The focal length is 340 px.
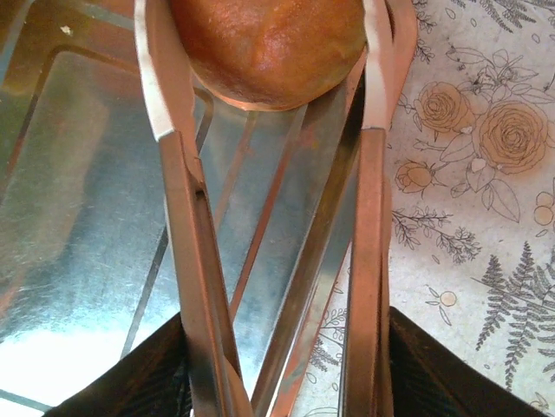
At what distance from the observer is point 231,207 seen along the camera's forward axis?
171 millimetres

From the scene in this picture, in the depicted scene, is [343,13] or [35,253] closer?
[343,13]

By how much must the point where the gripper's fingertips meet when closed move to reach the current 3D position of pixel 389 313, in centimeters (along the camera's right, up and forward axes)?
(2.6, 0.7, -1.1)

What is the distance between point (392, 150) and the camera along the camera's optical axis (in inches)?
6.85

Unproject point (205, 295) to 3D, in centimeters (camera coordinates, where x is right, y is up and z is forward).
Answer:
(-1.8, -2.0, 8.1)

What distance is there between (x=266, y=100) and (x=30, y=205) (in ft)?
0.433

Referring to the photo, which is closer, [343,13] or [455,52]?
[343,13]

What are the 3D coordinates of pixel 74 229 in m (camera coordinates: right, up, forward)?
(-0.103, -0.009, 0.169)

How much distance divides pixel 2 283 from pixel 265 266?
133 mm

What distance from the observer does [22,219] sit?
0.553 ft

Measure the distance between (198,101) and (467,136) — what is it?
0.141 metres

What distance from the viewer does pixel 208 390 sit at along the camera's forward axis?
0.075 metres

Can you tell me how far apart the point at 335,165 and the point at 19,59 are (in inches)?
6.65

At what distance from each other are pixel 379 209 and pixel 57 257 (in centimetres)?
16.3

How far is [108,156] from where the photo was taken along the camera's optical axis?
0.559 ft

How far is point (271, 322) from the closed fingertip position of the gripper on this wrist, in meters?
0.078

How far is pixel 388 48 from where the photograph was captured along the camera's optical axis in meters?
0.097

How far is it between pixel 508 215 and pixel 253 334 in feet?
0.477

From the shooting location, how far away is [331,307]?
17.2 cm

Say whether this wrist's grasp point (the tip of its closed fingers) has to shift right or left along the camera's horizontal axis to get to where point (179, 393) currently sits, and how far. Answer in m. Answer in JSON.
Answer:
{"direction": "left", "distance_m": 0.025}

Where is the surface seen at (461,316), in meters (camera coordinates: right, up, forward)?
(0.095, -0.054, 0.173)

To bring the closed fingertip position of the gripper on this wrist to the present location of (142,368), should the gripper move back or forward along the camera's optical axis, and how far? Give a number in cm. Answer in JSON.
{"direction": "back", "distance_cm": 3.4}

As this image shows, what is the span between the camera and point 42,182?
169 millimetres

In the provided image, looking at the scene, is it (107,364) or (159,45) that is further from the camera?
(107,364)

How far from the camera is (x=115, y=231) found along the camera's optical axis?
0.170m
